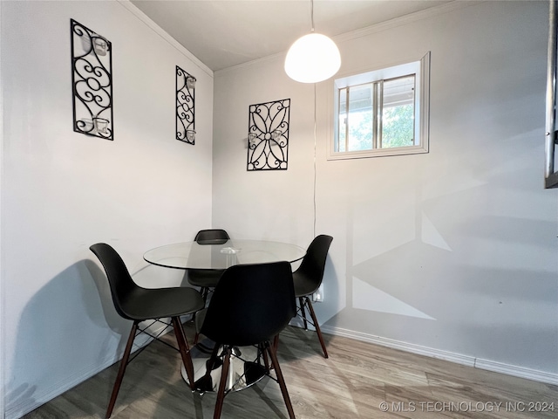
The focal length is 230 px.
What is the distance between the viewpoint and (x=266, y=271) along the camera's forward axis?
104 cm

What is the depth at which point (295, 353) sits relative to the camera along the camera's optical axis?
1.85 meters

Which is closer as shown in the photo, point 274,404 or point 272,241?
point 274,404

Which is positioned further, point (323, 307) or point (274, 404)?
point (323, 307)

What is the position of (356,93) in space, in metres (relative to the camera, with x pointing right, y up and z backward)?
(0.77, 1.16, -2.27)

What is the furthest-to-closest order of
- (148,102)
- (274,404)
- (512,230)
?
1. (148,102)
2. (512,230)
3. (274,404)

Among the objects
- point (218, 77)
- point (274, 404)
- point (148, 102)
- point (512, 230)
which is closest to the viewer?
point (274, 404)

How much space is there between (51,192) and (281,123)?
1888 mm

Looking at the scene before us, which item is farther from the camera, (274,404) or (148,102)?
(148,102)

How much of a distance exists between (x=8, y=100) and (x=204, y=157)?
1531 millimetres

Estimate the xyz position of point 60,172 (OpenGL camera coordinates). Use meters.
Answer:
(-1.36, 0.23, -1.41)

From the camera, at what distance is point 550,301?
1.54 metres

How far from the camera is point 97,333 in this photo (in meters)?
1.61

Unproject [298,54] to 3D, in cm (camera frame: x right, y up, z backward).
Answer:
(12, 93, -135)

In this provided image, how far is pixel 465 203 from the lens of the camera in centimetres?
174

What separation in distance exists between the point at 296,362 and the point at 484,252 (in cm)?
164

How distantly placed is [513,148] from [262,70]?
229 centimetres

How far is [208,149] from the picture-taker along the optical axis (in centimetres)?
269

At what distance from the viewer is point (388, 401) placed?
1.39 meters

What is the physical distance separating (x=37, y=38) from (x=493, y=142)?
3.03m

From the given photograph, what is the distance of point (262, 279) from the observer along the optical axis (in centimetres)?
105

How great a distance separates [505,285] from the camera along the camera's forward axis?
1636mm

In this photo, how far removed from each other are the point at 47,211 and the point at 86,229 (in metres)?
0.24
